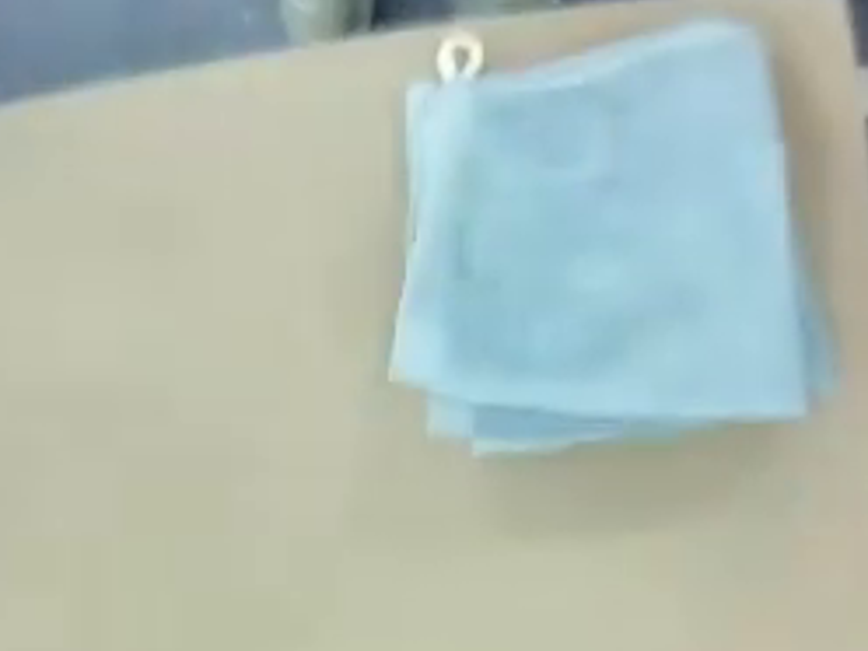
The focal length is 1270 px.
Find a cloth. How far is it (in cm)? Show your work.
Pixel: (603, 278)
Edges: (404, 295), (787, 212)
Size in pixels = sqrt((787 - 404)^2 + (295 - 212)^2) = 392 px
Physical size ≈ 18.2 cm
Distance from the camera = focal length * physical size / size in pixels = 1270 * 18.2 / 392 = 59.0 cm
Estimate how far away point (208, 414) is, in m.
0.661
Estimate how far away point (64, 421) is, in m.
0.692
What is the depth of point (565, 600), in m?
0.590
